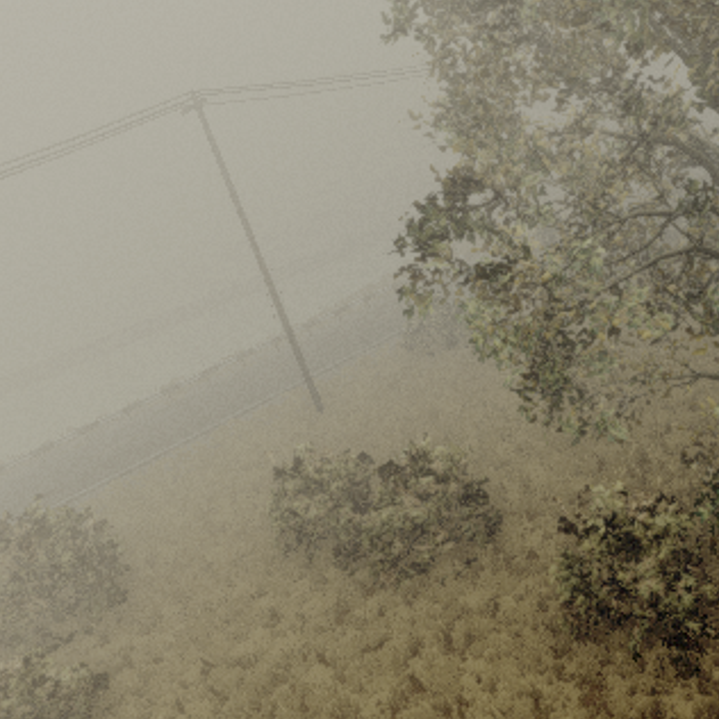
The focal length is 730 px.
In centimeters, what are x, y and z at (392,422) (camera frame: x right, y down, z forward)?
(131, 213, 2538)

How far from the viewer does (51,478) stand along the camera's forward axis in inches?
1316

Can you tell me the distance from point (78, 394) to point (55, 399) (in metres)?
2.51

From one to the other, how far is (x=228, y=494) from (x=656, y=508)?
16.0 m

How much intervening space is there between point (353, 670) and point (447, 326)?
17478 mm

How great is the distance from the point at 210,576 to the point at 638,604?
12.5m

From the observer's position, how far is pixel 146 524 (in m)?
25.3

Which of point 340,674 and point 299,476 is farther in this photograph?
point 299,476

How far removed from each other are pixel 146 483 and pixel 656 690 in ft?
66.8

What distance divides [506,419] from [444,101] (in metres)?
10.5

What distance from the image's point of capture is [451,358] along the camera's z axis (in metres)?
29.0

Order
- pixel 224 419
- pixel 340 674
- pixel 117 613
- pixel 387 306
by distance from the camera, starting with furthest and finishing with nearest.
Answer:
pixel 387 306, pixel 224 419, pixel 117 613, pixel 340 674

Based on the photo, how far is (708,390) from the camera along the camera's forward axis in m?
17.6

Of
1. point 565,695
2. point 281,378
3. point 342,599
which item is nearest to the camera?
point 565,695

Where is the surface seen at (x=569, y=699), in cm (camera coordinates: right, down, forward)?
(336, 536, 1121)

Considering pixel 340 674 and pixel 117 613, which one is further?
pixel 117 613

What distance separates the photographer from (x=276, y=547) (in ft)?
61.0

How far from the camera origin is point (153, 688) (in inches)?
627

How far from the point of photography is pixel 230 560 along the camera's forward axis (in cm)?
2006

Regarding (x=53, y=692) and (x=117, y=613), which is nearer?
(x=53, y=692)

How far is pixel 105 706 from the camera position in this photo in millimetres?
16146

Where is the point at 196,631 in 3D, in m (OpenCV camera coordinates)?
(-3.30, 5.84, 16.93)
